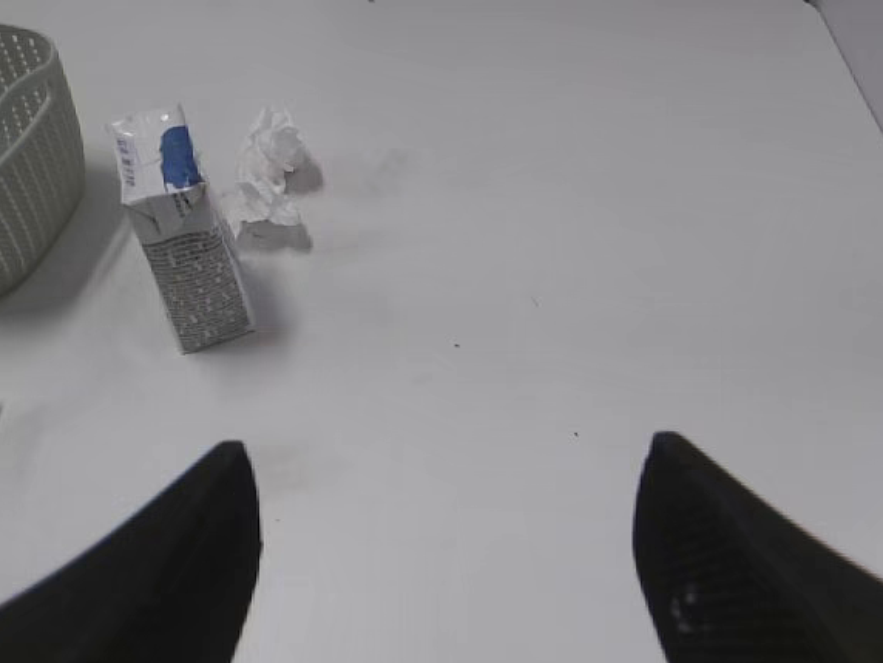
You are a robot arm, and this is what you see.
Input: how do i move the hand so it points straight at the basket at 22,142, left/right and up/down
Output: Left: 205 mm; up: 7 mm.
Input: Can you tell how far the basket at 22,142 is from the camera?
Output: 374 mm.
